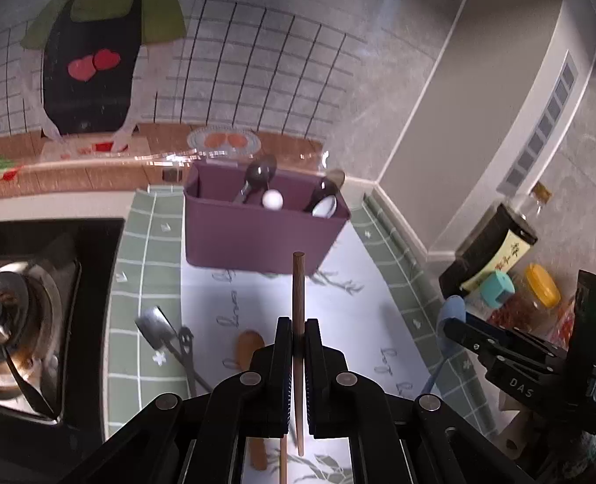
### Which one is more in the foreground, the spot at pixel (160, 182) or the spot at pixel (407, 407)? Tell me briefly.
The nearer one is the spot at pixel (407, 407).

### Which one is more in the foreground, the spot at pixel (466, 383) or the spot at pixel (117, 68)? Tell me briefly.
The nearer one is the spot at pixel (117, 68).

### Which one is more in the foreground, the spot at pixel (148, 340) or the spot at pixel (231, 289)? Tell me briefly.
The nearer one is the spot at pixel (148, 340).

### Need depth of the spot at pixel (154, 57) from the camera. Report lengths in inches. A rough figure will do. Tell me briefly.
That's 10 inches.

